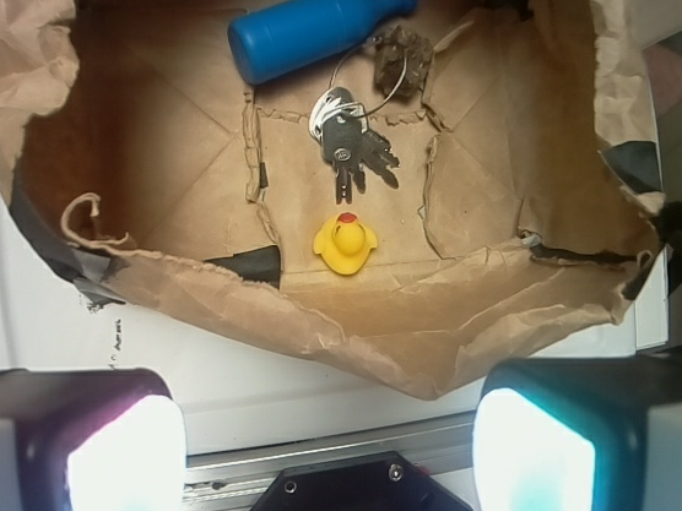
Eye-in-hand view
Q1. So how far away from us is the surface at (339, 238) in this picture?
A1. Approximately 0.214m.

Q2. what is distance of the surface at (114, 55) to the camera
A2. It's roughly 0.205m from the lens.

Q3. Calculate the distance from the surface at (336, 210) to the surface at (130, 152).
A3. approx 0.118m

Q4. Let me check the distance from the surface at (114, 55) to the surface at (222, 230).
A4. It comes to 0.112m.

